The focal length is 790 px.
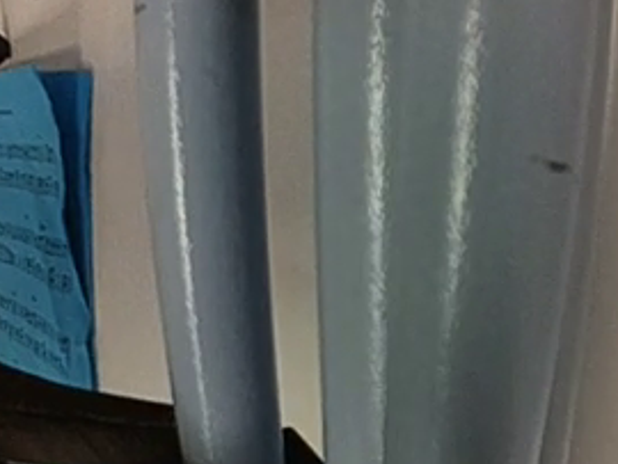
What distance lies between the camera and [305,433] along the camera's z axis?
0.660ft

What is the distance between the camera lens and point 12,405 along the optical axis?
0.107 meters

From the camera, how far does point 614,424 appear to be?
138 millimetres

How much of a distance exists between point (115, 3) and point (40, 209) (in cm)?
11.4

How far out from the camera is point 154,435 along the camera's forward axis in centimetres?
10.4

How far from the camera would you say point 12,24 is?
379 millimetres

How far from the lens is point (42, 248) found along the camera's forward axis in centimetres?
35.5

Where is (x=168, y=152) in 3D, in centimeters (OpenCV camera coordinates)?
(-1.4, -0.8, 7.7)

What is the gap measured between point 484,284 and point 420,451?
0.015 meters

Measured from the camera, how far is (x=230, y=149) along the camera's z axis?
77mm

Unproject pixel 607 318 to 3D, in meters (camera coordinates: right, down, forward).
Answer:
(0.055, 0.016, 0.137)

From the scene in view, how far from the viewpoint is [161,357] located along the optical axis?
0.904 feet

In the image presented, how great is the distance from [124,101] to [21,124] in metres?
0.105

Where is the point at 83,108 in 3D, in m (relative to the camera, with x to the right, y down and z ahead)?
(-0.091, -0.050, 0.306)

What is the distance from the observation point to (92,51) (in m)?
0.301
